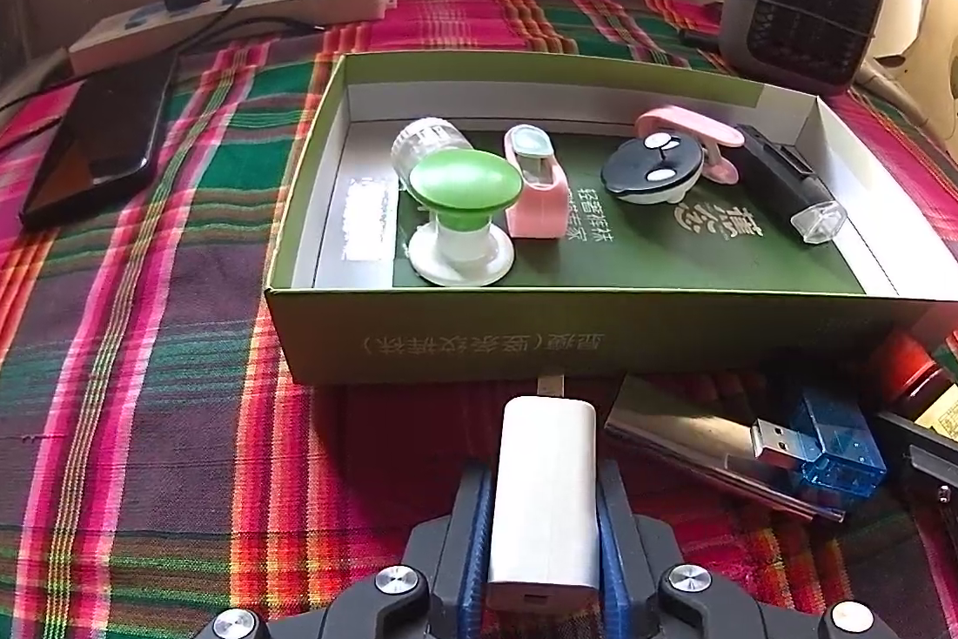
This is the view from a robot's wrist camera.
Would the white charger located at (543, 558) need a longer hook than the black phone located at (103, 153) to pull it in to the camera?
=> No.
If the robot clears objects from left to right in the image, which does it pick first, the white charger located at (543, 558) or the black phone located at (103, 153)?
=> The black phone.
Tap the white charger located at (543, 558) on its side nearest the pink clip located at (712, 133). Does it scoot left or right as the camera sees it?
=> Left.
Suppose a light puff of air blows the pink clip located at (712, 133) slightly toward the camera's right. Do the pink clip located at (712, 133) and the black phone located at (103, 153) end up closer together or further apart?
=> Further apart.
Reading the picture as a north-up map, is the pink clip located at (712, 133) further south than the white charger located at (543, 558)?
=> No.
